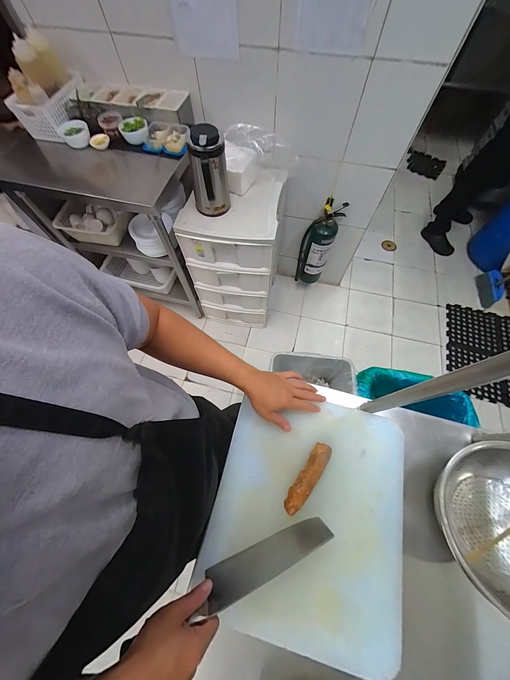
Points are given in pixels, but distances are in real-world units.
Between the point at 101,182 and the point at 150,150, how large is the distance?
33.8 centimetres

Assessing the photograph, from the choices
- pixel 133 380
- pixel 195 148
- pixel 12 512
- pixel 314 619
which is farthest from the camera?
pixel 195 148

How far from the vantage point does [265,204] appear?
1028mm

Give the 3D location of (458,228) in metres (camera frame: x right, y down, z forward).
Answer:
(1.623, -0.887, 1.907)

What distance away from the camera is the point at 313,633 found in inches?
15.08

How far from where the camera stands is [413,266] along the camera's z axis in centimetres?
186.8

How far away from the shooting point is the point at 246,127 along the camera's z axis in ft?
3.038

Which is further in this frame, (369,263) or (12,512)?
(369,263)

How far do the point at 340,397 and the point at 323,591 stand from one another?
33.7 centimetres

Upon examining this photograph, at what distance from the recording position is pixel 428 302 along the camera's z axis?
1.719m

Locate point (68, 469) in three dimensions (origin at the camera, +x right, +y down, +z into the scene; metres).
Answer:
(-0.139, 0.097, 0.179)

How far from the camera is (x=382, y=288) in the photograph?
1770 millimetres

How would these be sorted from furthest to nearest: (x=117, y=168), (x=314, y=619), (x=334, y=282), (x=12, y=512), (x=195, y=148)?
1. (x=334, y=282)
2. (x=117, y=168)
3. (x=195, y=148)
4. (x=314, y=619)
5. (x=12, y=512)

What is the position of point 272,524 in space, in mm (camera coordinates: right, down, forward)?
(33, 342, 444)

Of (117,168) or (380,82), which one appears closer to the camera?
(380,82)

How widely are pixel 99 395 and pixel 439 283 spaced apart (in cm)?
221.0

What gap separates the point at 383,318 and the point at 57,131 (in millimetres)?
1956

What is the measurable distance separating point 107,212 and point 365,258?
168.3 cm

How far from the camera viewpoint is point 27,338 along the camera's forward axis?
6.60 inches

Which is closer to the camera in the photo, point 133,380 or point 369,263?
point 133,380

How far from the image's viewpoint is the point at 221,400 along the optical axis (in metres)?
1.408

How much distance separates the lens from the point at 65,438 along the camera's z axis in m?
0.179

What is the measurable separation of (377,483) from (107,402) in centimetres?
48.9
